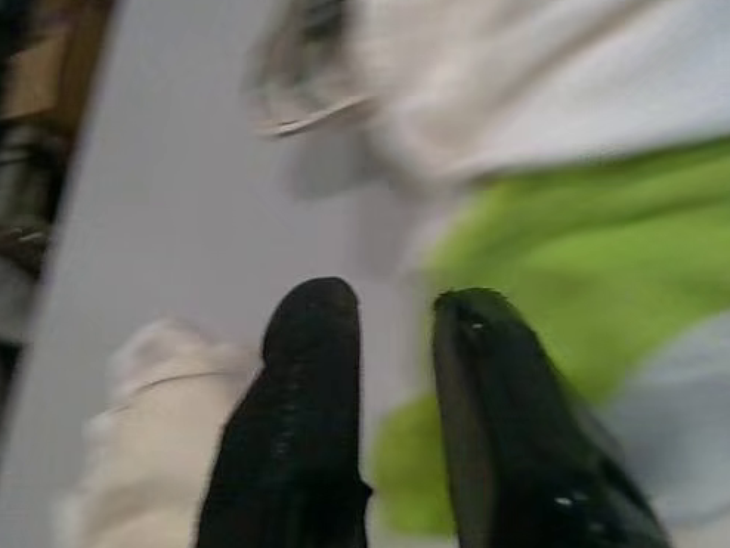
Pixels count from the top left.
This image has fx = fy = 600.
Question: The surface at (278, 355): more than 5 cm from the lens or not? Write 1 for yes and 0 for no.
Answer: 1

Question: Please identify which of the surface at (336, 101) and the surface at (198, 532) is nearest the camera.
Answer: The surface at (198, 532) is the nearer one.

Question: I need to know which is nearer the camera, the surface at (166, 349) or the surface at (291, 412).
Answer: the surface at (291, 412)

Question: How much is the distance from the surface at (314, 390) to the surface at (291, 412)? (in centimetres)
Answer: Just about 0.4 cm.

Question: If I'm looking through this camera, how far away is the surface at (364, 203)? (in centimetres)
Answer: Depth: 28.7 cm.

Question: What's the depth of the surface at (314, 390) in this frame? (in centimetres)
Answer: Roughly 6.9 cm.

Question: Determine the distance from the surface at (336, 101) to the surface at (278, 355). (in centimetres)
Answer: I get 19.9 cm.

